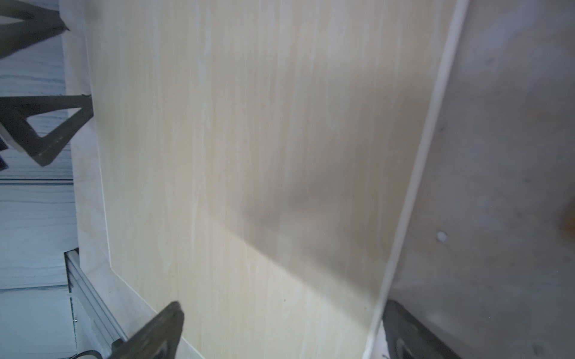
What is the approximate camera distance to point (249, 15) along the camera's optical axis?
0.107 meters

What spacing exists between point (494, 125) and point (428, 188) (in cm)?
2.7

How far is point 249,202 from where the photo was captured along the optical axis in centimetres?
12.4

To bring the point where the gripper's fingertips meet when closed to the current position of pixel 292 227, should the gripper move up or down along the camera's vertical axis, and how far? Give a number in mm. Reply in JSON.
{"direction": "up", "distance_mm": 32}

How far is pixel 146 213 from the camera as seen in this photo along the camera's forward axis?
7.67 inches

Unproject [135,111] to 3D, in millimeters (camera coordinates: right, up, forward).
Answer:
(-132, 66, 178)

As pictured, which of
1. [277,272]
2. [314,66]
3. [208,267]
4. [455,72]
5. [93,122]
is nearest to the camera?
[455,72]

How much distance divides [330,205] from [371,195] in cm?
1.9

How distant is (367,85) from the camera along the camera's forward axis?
0.275 feet

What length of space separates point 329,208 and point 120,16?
22.8 centimetres

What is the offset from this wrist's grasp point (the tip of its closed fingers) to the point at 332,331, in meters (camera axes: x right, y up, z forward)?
(0.025, -0.020, 0.013)

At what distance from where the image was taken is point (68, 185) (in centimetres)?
34.4

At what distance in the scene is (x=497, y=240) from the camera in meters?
0.071

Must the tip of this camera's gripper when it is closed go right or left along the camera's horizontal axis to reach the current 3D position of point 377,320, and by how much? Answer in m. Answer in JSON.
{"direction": "right", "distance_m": 0.044}

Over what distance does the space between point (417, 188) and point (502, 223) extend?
0.091ft

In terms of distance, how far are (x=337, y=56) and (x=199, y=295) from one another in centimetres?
18.4

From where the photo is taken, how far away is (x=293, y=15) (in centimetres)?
9.5

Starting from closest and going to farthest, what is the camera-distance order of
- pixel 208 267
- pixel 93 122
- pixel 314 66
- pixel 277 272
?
pixel 314 66, pixel 277 272, pixel 208 267, pixel 93 122

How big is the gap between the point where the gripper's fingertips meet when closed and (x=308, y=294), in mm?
22

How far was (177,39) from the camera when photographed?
13.7 cm

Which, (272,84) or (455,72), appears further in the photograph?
(272,84)

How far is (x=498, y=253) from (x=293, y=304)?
95 mm

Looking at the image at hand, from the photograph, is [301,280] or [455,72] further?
[301,280]

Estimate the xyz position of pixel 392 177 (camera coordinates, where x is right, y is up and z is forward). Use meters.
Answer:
(0.045, 0.005, 0.084)

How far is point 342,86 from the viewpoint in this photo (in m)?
0.089

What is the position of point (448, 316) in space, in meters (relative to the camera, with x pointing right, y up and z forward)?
(0.067, -0.047, 0.081)

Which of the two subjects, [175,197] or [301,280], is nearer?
[301,280]
